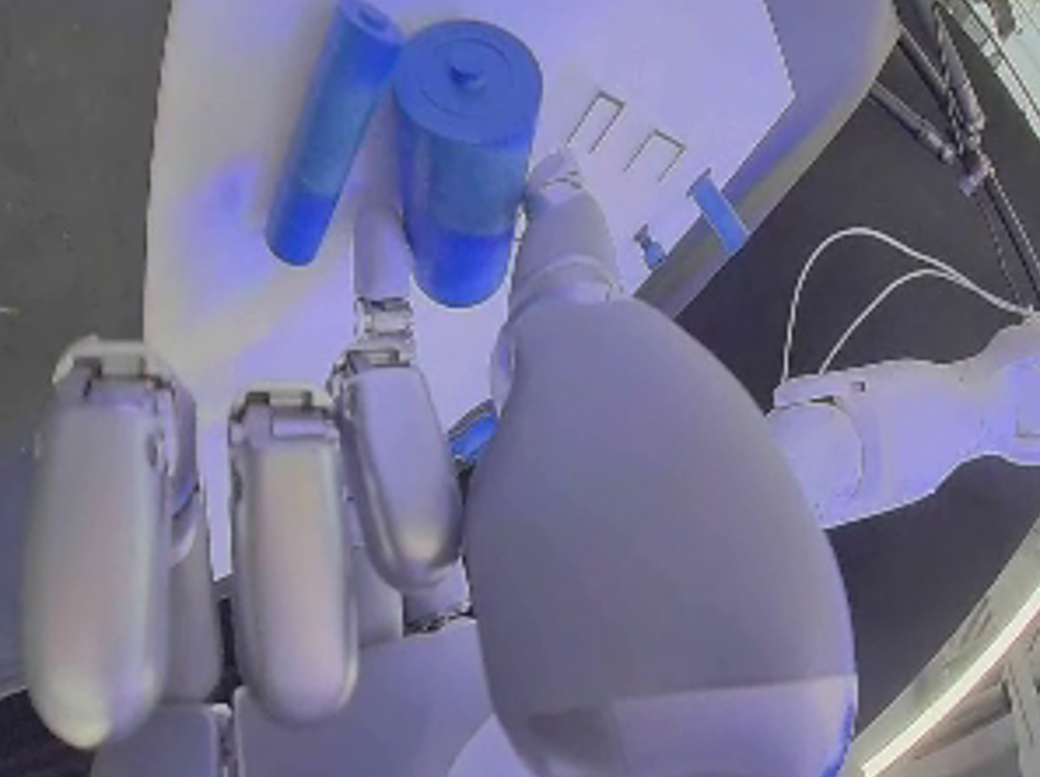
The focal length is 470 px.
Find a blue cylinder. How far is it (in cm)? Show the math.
Position in the image: (355, 61)
Edges: (291, 260), (375, 7)
Size in pixels = √((375 − 291)² + (260 − 7)²) = 267 px
True size ≈ 5.0 cm
Distance = focal length × true size / size in pixels = 470 × 5.0 / 267 = 8.8 cm
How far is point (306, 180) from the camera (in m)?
0.095
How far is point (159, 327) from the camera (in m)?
0.113
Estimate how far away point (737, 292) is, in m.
0.745
